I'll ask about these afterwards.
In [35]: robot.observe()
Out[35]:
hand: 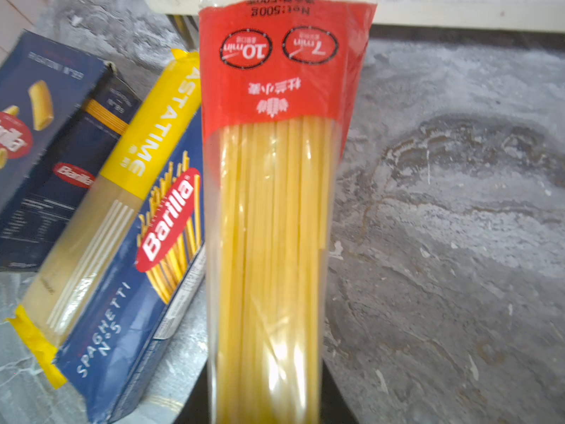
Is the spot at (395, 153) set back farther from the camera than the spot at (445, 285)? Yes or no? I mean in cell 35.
yes

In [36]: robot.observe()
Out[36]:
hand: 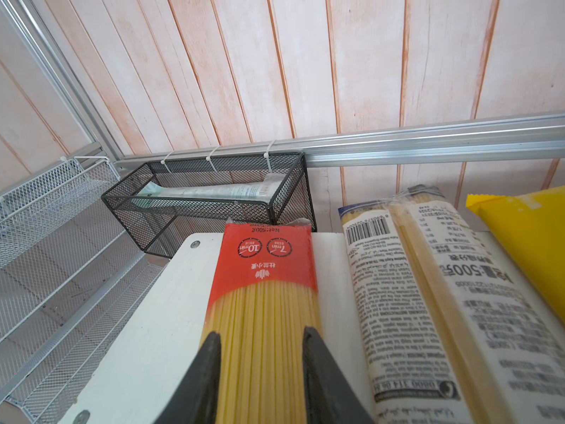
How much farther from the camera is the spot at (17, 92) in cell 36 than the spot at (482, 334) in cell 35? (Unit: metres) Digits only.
0.201

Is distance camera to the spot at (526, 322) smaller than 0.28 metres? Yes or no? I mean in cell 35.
yes

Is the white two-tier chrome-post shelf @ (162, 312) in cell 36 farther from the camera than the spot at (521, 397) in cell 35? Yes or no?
yes

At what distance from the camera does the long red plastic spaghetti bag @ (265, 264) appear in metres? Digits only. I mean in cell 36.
0.180

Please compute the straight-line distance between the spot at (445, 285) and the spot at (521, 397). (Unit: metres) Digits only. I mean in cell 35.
0.064

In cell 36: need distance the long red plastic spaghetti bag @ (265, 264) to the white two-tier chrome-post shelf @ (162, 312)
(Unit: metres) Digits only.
0.111

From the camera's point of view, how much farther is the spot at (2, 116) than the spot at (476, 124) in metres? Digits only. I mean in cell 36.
0.088

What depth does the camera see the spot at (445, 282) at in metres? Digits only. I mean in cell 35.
0.176

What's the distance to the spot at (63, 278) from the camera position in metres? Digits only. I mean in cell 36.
0.446

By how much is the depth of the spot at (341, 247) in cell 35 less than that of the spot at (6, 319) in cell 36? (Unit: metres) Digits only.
0.181

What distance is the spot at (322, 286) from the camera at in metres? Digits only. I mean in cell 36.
0.194

